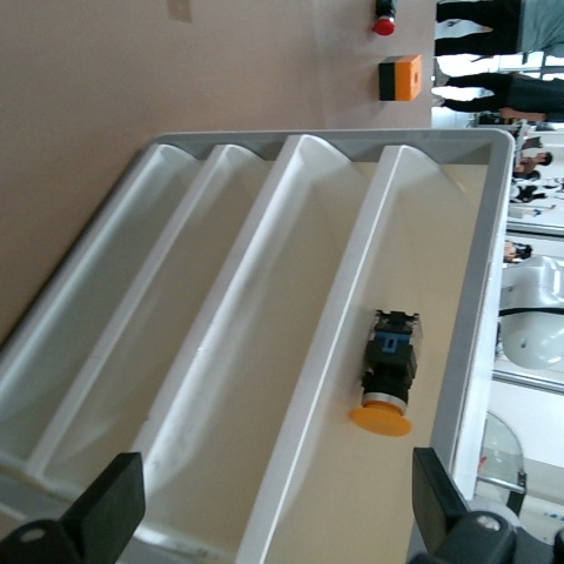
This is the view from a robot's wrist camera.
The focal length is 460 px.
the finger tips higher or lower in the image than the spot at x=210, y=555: higher
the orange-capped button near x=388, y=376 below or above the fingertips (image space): above
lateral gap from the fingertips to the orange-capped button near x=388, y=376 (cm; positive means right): +5.9
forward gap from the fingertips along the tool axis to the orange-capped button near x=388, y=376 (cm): 11.9
